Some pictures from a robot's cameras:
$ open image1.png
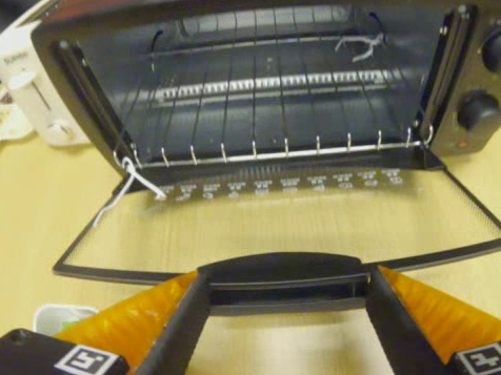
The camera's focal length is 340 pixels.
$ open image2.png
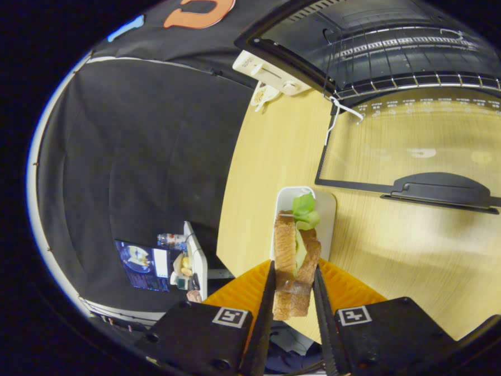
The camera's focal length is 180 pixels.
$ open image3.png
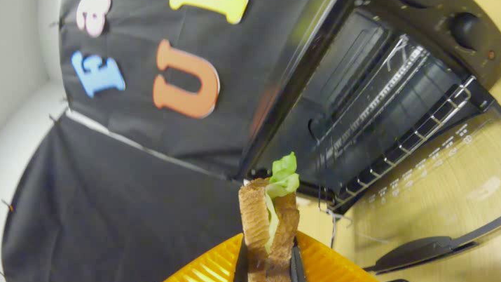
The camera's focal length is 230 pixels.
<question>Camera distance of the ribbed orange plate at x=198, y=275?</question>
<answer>8.6 centimetres</answer>
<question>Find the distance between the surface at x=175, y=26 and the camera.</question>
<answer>72.8 centimetres</answer>
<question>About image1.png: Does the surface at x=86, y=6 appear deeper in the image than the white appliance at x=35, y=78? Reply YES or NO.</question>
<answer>NO</answer>
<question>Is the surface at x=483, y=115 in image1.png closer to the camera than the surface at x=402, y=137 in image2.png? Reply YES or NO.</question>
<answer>NO</answer>
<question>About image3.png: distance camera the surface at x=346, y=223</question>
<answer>32.4 centimetres</answer>
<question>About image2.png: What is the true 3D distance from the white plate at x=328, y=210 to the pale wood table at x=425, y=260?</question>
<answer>12.9 centimetres</answer>
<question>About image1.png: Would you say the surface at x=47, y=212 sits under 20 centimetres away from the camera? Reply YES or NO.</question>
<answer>NO</answer>
